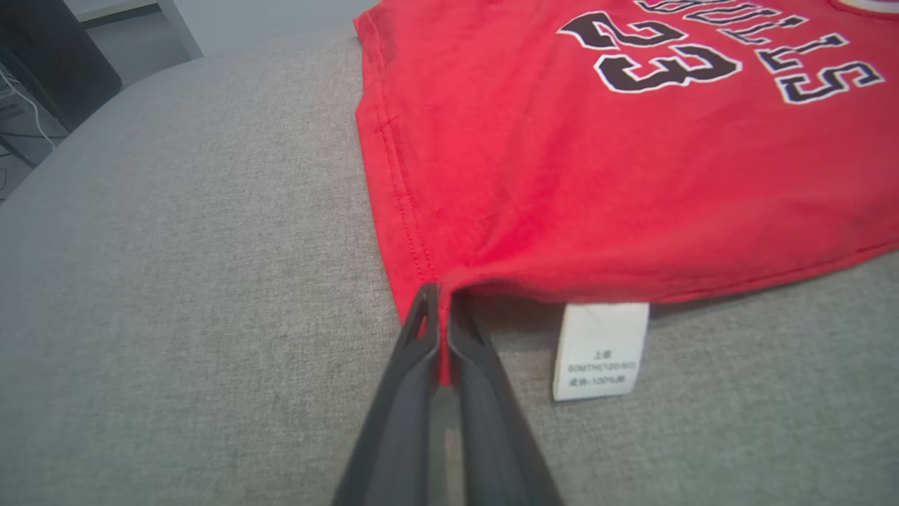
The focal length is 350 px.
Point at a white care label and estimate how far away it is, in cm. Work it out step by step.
Position in the image: (604, 327)
Endpoints: (601, 303), (601, 396)
Span in pixels = 396 - 303 = 93 px
True span ≈ 2.9 cm
Depth = focal length * true span / span in pixels = 350 * 2.9 / 93 = 10.9 cm
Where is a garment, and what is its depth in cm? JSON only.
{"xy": [628, 150], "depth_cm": 15.4}
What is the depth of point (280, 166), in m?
0.182
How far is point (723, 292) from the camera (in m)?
0.117
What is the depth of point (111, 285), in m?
0.153
